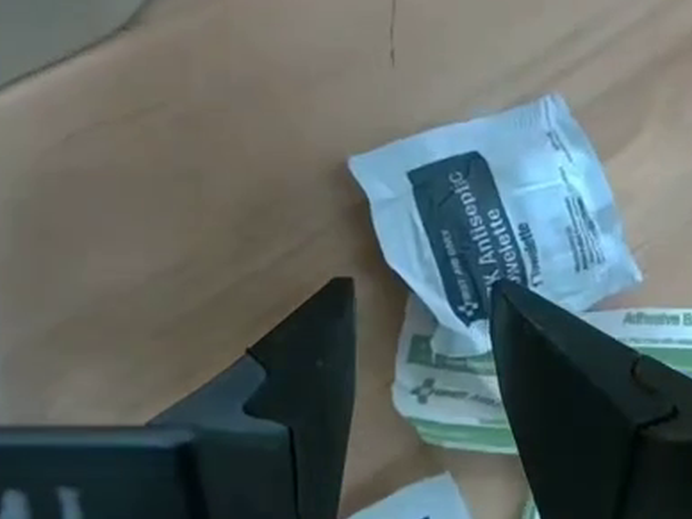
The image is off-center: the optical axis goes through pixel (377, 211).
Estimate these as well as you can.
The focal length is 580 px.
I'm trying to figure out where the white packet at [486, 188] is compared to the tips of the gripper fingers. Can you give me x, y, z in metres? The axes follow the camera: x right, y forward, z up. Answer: (0.014, 0.017, 0.024)
